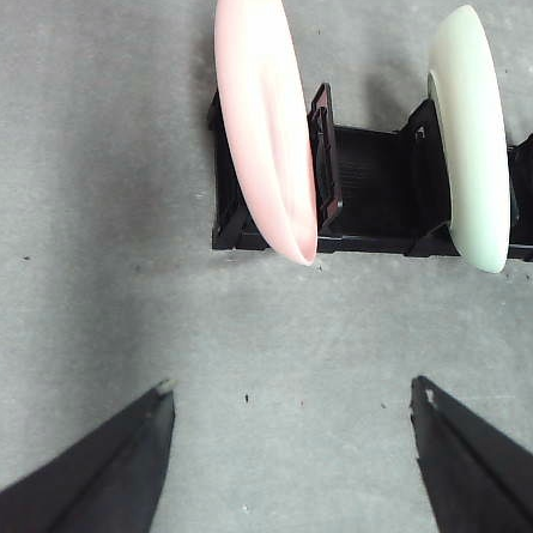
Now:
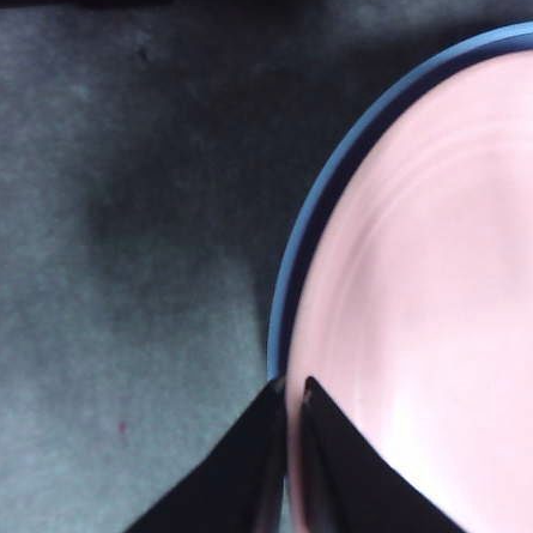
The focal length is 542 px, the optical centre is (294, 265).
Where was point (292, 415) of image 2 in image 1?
on the gripper
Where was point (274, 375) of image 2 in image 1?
on the gripper
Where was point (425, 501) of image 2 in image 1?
on the gripper
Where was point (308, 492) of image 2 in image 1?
on the gripper
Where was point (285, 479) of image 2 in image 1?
on the gripper
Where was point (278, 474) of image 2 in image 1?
on the gripper
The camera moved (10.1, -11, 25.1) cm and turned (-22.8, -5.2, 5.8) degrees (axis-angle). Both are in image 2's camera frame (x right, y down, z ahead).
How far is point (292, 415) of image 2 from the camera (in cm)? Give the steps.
Same point in image 1: it moves with the camera, so can't triangulate
Depth: about 10.9 cm
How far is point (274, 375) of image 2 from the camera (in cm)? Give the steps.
Same point in image 1: it moves with the camera, so can't triangulate
Depth: about 13.4 cm
